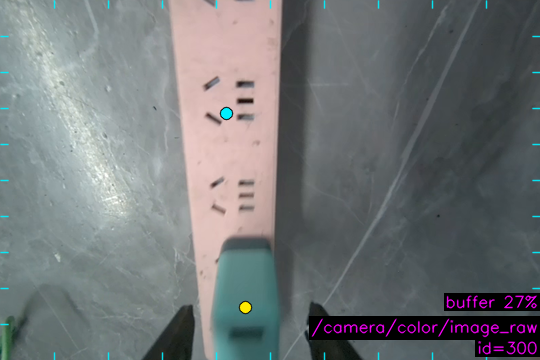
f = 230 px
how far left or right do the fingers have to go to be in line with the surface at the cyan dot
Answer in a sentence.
Lining my fingers up with the surface at the cyan dot takes a sideways move of 0.009 meters left.
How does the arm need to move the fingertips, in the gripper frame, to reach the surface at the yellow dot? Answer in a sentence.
The displacement from the fingertips to the surface at the yellow dot in the end-effector frame is 0.000 meters left, 0.005 meters up and 0.001 meters forward.
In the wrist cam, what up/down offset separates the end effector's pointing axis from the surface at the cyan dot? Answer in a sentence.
In the end effector frame, the vertical misalignment between the approach axis and the surface at the cyan dot is 0.071 meters up.
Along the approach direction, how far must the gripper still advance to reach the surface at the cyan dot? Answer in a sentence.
The forward distance from the fingertips along the tool axis to the surface at the cyan dot is 0.042 meters.
